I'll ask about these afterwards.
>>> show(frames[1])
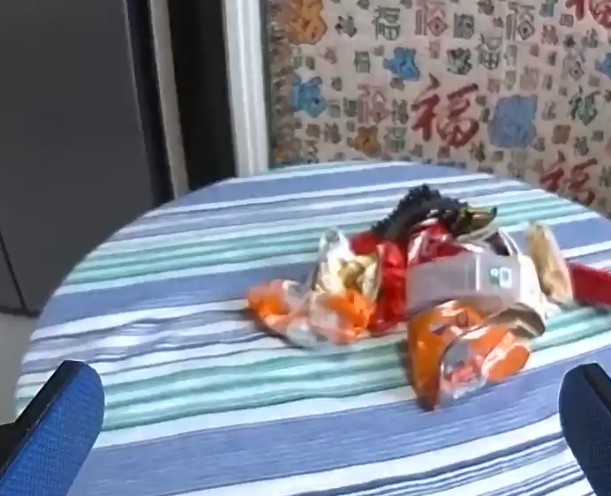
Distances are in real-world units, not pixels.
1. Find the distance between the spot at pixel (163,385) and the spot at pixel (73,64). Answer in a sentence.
In the real scene, the spot at pixel (163,385) and the spot at pixel (73,64) are separated by 62.0 centimeters, point to point.
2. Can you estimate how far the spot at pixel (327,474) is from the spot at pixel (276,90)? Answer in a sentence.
The 3D distance between the spot at pixel (276,90) and the spot at pixel (327,474) comes to 66.1 centimeters.
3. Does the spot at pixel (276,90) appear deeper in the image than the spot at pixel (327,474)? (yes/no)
Yes.
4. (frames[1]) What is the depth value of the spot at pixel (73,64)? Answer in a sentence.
The camera sees the spot at pixel (73,64) at a depth of 80.1 centimeters.
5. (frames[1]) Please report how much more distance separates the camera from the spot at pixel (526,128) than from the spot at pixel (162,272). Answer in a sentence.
The front-to-back separation from the spot at pixel (162,272) back to the spot at pixel (526,128) is 32.2 centimeters.
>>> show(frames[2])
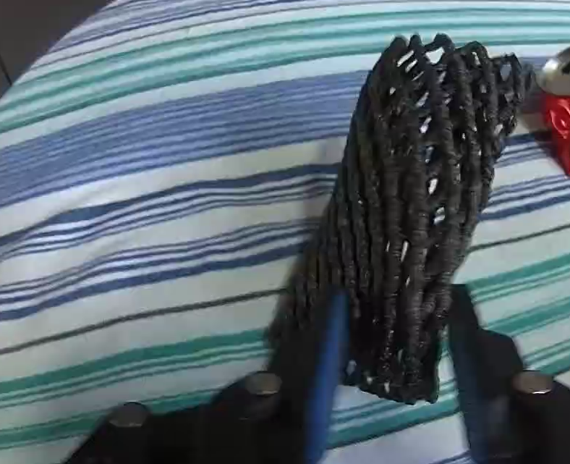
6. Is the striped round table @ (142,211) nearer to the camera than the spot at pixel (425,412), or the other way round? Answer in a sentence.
Between the striped round table @ (142,211) and the spot at pixel (425,412), the nearer to the camera turns out to be the spot at pixel (425,412).
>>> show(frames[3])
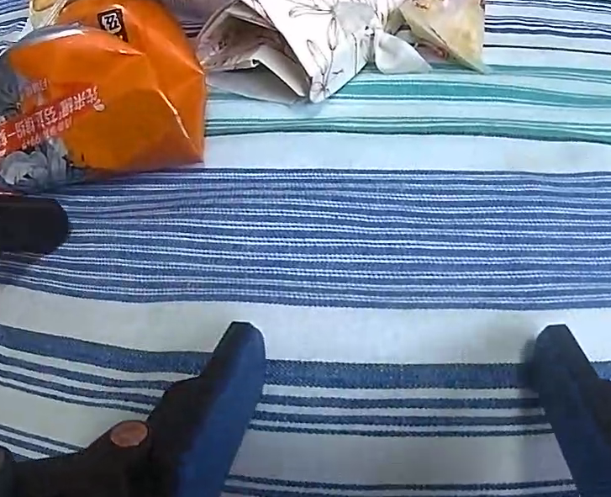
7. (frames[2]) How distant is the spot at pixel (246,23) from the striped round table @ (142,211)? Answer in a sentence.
The straight-line distance between the striped round table @ (142,211) and the spot at pixel (246,23) is 15.1 centimeters.
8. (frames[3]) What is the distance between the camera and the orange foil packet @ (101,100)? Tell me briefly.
The orange foil packet @ (101,100) sits 14.8 centimeters from the camera.
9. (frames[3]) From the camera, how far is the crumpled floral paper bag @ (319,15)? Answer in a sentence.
Judging by eye, the crumpled floral paper bag @ (319,15) is 16.6 centimeters from the camera.
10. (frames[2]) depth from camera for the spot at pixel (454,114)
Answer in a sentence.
The z-distance from the camera to the spot at pixel (454,114) is 11.4 centimeters.
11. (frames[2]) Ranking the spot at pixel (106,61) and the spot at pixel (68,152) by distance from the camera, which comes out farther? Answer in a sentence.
Of the spot at pixel (106,61) and the spot at pixel (68,152), the one farther from the camera is the spot at pixel (106,61).
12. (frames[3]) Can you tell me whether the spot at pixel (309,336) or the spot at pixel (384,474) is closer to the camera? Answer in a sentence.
Measured from the camera, the closer of the spot at pixel (309,336) and the spot at pixel (384,474) is the spot at pixel (384,474).
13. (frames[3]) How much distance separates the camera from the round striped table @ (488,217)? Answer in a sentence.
Looking through the camera, the round striped table @ (488,217) is about 14.7 centimeters away.
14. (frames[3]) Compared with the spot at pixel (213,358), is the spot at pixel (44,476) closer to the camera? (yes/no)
Yes.
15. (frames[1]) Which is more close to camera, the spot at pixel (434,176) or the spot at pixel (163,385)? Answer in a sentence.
From the camera's viewpoint, the closer of the spot at pixel (434,176) and the spot at pixel (163,385) is the spot at pixel (163,385).
